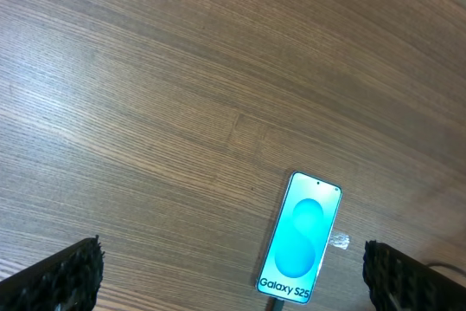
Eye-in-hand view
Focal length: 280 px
1. For alignment with the phone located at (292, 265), what lateral step should the arm take? In centimetres, please.
right by 6.4cm
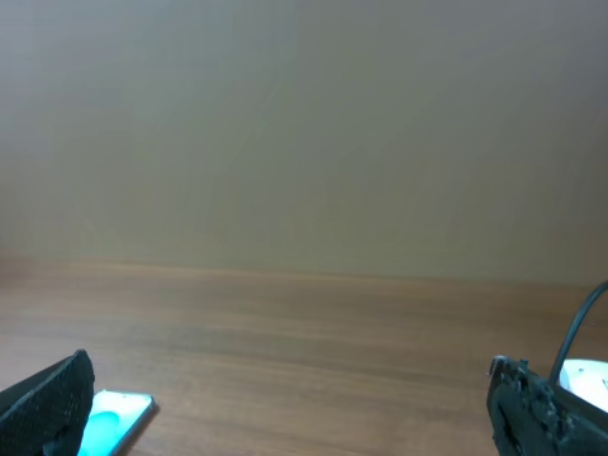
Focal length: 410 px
2. For alignment with the phone, what lateral step should the arm take? In centimetres, please.
left by 16.5cm
